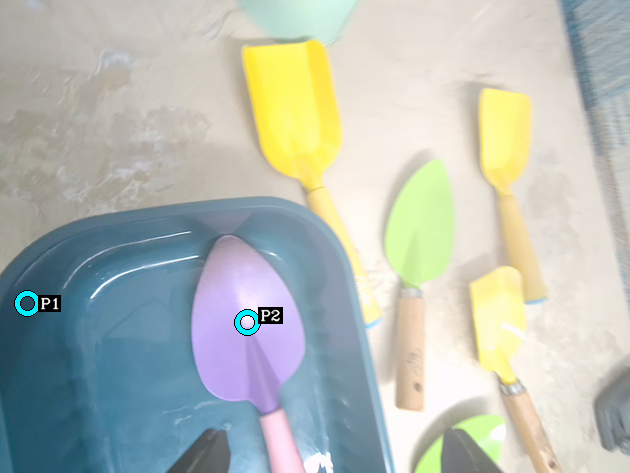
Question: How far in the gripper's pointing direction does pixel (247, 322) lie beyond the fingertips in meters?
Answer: 0.106m

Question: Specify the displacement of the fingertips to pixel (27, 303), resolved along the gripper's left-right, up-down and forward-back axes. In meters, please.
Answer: 0.131m to the left, 0.014m up, 0.051m forward

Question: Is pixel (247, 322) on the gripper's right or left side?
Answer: left

